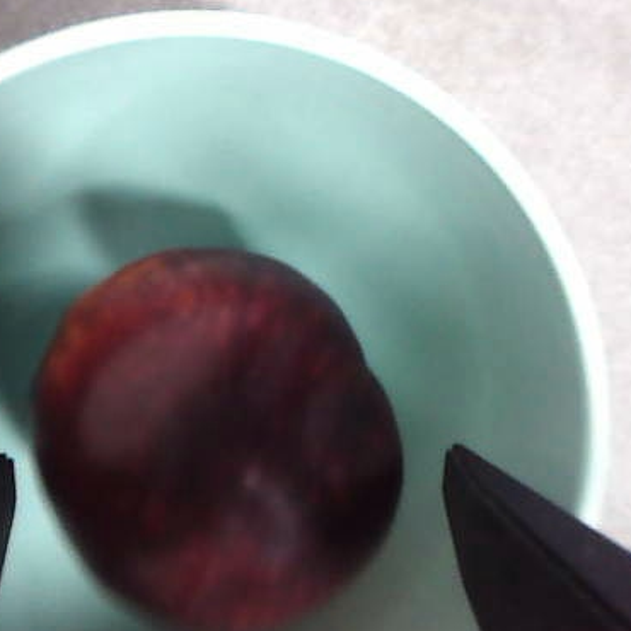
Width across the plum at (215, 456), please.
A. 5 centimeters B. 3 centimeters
A
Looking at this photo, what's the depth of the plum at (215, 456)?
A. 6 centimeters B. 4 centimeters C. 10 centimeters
C
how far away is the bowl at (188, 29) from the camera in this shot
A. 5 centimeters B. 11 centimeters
B
